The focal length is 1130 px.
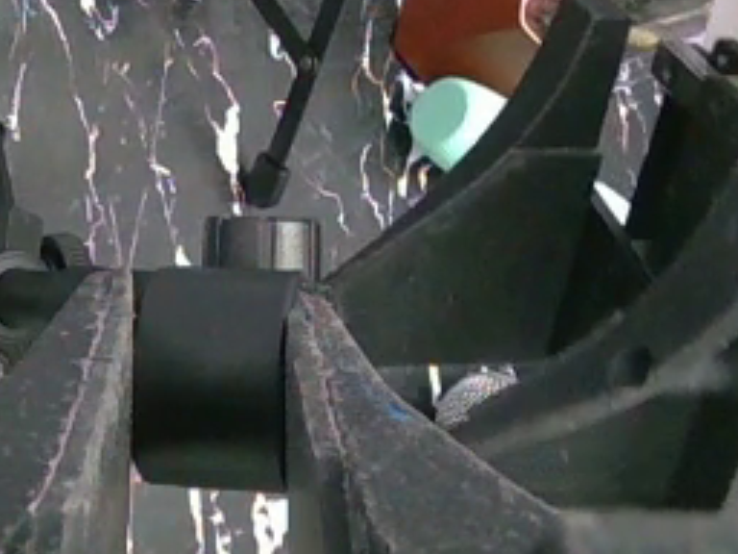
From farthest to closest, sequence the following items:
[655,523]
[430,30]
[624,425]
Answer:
[430,30] → [624,425] → [655,523]

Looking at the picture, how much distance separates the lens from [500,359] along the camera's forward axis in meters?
0.31

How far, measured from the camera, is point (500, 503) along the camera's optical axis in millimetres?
83

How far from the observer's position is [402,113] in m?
0.54

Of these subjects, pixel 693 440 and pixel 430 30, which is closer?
pixel 693 440

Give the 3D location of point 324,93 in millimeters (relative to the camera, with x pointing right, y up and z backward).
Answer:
(-20, 82, -499)

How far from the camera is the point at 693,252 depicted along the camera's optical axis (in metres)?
0.21

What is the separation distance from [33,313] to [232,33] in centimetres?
22.7

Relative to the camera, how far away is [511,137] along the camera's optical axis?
28.0 cm

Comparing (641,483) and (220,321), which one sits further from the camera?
(641,483)

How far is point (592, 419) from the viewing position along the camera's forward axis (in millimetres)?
225

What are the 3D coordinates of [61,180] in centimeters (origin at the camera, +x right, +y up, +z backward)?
(-11.0, 3.5, -39.4)

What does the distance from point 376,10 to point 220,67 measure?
0.10 meters

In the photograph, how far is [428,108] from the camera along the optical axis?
1.723 ft

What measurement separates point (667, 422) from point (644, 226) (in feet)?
0.19

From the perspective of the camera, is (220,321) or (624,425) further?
(624,425)

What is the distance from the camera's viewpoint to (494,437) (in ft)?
0.75

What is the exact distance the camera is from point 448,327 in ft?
0.99

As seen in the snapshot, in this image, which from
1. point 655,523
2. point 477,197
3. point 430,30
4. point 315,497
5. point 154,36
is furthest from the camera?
point 430,30

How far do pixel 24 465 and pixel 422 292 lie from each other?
0.698 ft

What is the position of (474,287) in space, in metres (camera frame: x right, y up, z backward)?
(0.026, -0.002, -0.296)

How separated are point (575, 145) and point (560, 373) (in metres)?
0.07

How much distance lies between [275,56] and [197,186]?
7.2 cm
